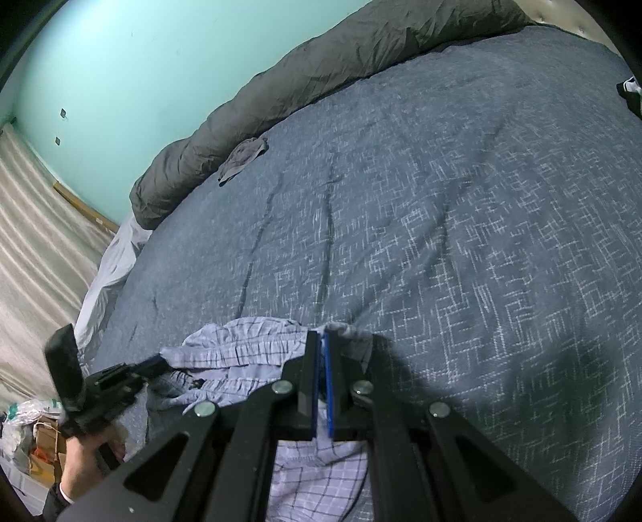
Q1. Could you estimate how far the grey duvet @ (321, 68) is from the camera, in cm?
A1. Approximately 50.7 centimetres.

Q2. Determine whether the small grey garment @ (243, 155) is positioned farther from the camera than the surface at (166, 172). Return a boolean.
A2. False

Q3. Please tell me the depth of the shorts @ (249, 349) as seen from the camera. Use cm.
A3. About 17.4 centimetres from the camera.

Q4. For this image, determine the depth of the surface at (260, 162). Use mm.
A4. Roughly 528 millimetres from the viewpoint.

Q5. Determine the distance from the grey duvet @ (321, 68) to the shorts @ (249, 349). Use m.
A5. 0.713 metres or so.

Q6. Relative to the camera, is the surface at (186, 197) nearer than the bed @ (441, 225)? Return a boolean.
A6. False

